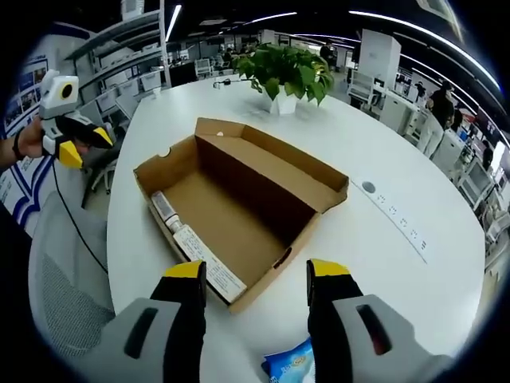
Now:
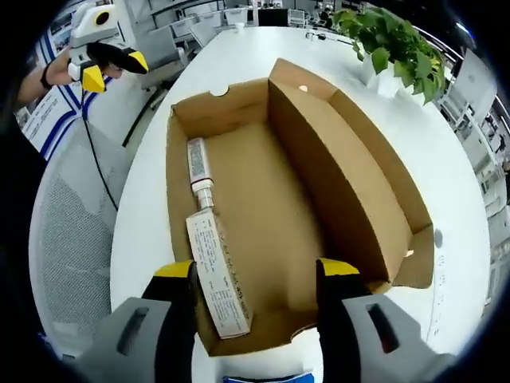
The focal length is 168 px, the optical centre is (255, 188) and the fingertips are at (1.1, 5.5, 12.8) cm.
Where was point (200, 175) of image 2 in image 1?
[169, 214]
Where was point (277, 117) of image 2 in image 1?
[209, 161]
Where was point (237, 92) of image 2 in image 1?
[177, 151]
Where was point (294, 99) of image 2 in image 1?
[217, 143]
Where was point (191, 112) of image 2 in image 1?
[149, 171]
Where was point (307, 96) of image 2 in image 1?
[225, 139]
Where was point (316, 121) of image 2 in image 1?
[237, 153]
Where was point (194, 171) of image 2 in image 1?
[164, 212]
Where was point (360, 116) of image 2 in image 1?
[268, 139]
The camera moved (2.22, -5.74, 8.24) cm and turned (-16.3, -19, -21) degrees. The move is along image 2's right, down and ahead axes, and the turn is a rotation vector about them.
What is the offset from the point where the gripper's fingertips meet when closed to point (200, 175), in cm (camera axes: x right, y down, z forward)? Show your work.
In image 1: (169, 214)
Lens distortion: too large to triangulate
Depth ~ 20.9 cm
Right of the camera ~ -7.1 cm
Down from the camera ~ -1.6 cm
Offset = (right, down, depth) - fingertips = (-7.1, -1.6, 20.9) - (1.1, 5.5, 12.8) = (-8.2, -7.1, 8.1) cm
Would the fingertips close on that exact spot? no
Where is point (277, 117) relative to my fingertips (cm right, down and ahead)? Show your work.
In image 1: (209, 161)
Lens distortion: too large to triangulate
Depth ~ 23.8 cm
Right of the camera ~ 3.3 cm
Down from the camera ~ -10.7 cm
Offset = (right, down, depth) - fingertips = (3.3, -10.7, 23.8) - (1.1, 5.5, 12.8) = (2.2, -16.2, 11.0) cm
Would the fingertips close on that exact spot? no
